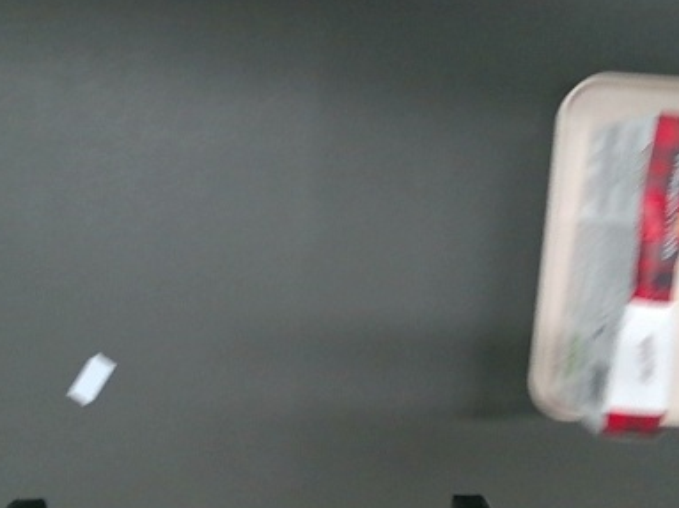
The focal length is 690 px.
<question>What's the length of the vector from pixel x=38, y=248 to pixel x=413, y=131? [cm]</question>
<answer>29.9</answer>
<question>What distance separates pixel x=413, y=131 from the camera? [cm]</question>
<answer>53.0</answer>
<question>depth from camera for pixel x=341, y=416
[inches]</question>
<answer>21.4</answer>
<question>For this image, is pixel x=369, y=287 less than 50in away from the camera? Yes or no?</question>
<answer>yes</answer>
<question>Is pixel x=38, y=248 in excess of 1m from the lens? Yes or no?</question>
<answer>no</answer>
